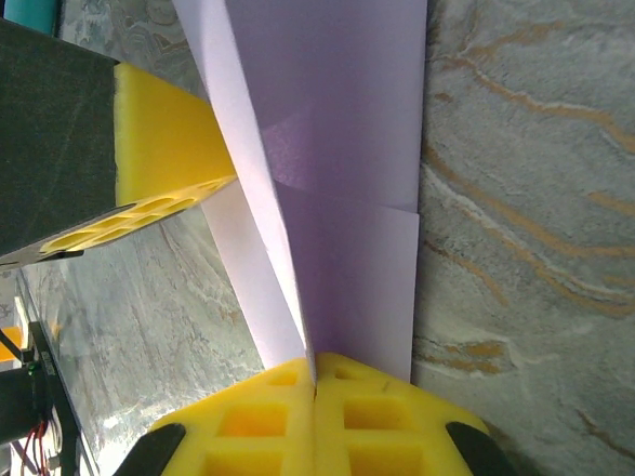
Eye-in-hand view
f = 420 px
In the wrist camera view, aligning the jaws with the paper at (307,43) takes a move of 0.2cm left and 6.7cm up.
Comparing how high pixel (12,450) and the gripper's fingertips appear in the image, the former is lower.
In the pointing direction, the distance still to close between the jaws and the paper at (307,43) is 3.1cm.
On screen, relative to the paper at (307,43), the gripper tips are lower.
